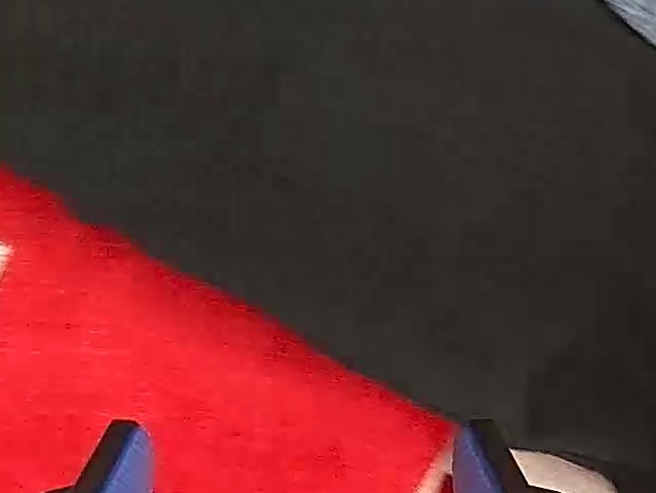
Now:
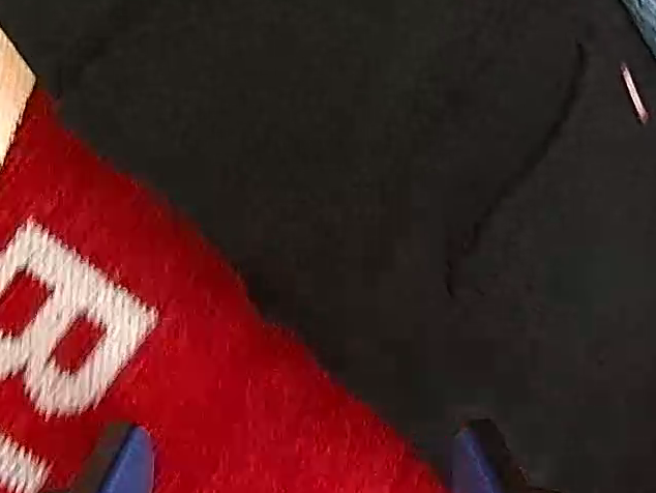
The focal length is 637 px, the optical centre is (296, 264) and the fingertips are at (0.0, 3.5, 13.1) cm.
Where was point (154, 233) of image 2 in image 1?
out of view
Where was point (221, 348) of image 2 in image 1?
[61, 260]
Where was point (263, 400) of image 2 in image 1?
[110, 298]
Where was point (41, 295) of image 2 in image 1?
out of view
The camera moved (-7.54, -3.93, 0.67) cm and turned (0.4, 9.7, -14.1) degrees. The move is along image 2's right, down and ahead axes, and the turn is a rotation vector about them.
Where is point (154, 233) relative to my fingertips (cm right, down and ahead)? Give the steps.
Same point in image 1: out of view, so can't triangulate
Depth ≈ 15.3 cm
Right of the camera = (x - centre x) × depth / focal length = (154 - 296) × 15.3 / 637 = -3.4 cm
Down from the camera = (y - centre y) × depth / focal length = (233 - 264) × 15.3 / 637 = -0.7 cm
From the fingertips = (right, down, depth) - fingertips = (-3.4, -0.7, 15.3) - (0.0, 3.5, 13.1) = (-3.4, -4.2, 2.2) cm
Would the fingertips close on that exact spot? no
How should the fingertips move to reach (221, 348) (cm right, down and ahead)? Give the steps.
Same point in image 1: (61, 260)
Lens distortion: small
Without the rotation = (61, 260) rotated by (-0.4, -9.7, 14.1) degrees = (-61, 189)
Disparity in x = -61 - 221 = -282 px
Pixels from centre = -61 - 296 = -357 px
Depth = (focal length × move right - pixels from centre × move ahead) / disparity = (637 × (-7.54) - (-357) × 0.67) / (-282) = (-4802.98 - (-239.19)) / (-282) = -4563.79 / (-282) = 16.2 cm
Right of the camera = (x - centre x) × depth / focal length = (221 - 296) × 16.2 / 637 = -1.9 cm
Down from the camera = (y - centre y) × depth / focal length = (348 - 264) × 16.2 / 637 = 2.1 cm
From the fingertips = (right, down, depth) - fingertips = (-1.9, 2.1, 16.2) - (0.0, 3.5, 13.1) = (-1.9, -1.4, 3.1) cm
Would the fingertips close on that exact spot? no
